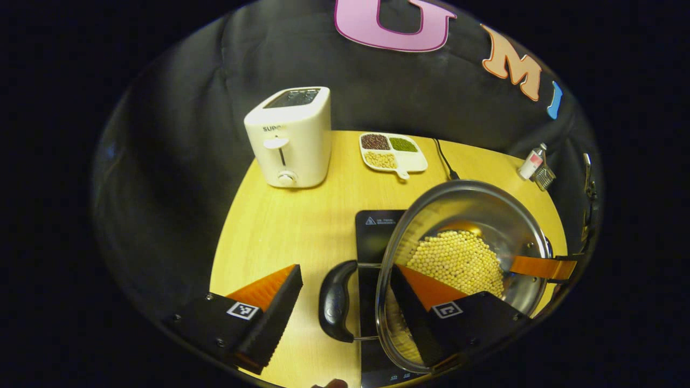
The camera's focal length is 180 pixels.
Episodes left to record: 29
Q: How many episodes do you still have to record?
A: 29 episodes
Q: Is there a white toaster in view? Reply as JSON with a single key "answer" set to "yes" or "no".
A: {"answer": "yes"}
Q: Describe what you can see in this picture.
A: Two black and orange gripper fingers are at a metal pot of pale yellow beans or beads, with a white toaster and a small divided dish nearby.
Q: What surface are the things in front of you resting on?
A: They are on a light wooden table.
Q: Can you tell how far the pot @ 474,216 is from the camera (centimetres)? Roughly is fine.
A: 19 cm
